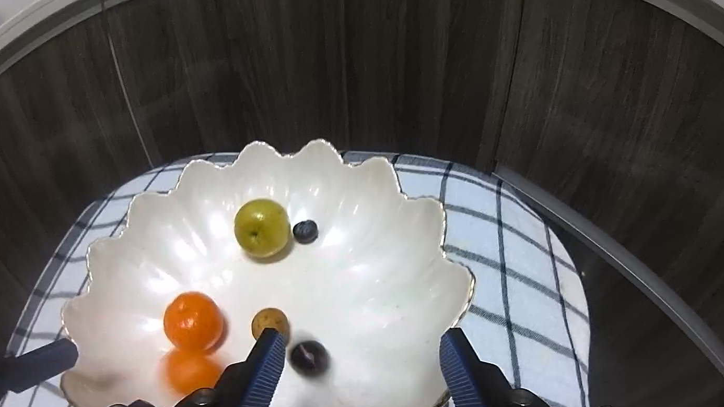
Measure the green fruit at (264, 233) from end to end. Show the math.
Real size ≈ 4.7 cm
Endpoints: (252, 200), (272, 255)
Size in pixels = √((272 - 252)² + (255 - 200)²) = 59 px
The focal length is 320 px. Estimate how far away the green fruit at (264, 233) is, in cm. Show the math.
Distance = focal length · real size / size in pixels = 320 · 4.7 / 59 = 25.5 cm
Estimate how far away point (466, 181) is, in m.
0.339
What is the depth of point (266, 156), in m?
0.280
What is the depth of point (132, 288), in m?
0.221
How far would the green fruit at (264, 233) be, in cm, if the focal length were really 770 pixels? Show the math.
Distance = focal length · real size / size in pixels = 770 · 4.7 / 59 = 61.3 cm
